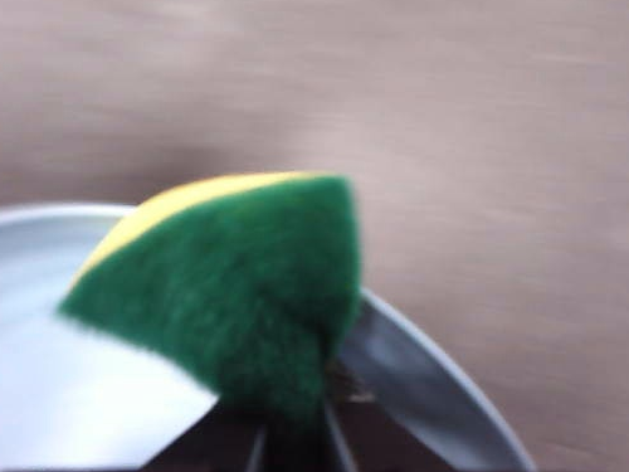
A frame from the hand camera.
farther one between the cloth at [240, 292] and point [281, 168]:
point [281, 168]
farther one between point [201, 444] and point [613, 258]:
point [613, 258]
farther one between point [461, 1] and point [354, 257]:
point [461, 1]
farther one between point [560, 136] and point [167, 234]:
point [560, 136]
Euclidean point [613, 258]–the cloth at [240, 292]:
11.8 inches
